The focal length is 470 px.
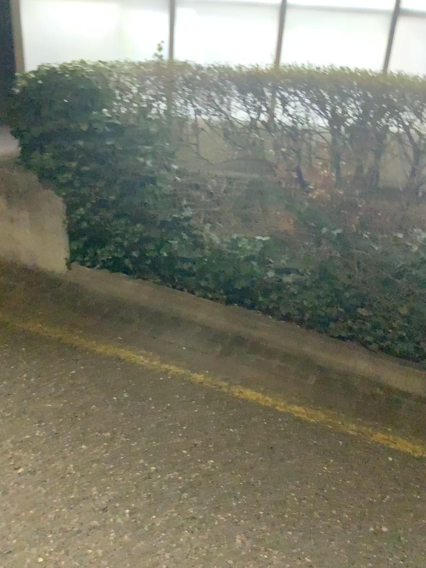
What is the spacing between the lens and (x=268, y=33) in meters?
3.21

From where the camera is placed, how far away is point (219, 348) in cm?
274

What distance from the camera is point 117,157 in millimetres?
2898

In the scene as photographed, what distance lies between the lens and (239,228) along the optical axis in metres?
2.92

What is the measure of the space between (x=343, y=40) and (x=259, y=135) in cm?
131

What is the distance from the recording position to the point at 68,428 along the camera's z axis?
2.02 m

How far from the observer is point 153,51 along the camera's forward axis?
10.8 feet

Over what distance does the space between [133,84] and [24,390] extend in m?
1.73

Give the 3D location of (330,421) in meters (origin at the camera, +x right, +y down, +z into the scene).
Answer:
(0.57, 0.69, 2.25)

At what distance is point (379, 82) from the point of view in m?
2.25

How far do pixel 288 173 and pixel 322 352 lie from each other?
1.04m

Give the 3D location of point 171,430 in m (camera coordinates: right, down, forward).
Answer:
(-0.18, 0.67, 2.08)

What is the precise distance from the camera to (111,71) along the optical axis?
2742 mm

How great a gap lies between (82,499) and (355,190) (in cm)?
197

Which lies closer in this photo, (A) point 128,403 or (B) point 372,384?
(A) point 128,403

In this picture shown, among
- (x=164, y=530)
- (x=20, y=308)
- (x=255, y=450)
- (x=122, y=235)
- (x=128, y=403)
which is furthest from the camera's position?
(x=122, y=235)

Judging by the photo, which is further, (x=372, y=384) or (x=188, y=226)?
(x=188, y=226)

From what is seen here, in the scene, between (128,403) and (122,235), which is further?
(122,235)

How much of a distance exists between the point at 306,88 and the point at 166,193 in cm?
105

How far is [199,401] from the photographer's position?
2287 millimetres

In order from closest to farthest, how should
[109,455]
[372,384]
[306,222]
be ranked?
1. [109,455]
2. [372,384]
3. [306,222]

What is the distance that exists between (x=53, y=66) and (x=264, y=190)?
157cm

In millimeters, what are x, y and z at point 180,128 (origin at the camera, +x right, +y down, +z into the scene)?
(-184, -847, 2680)
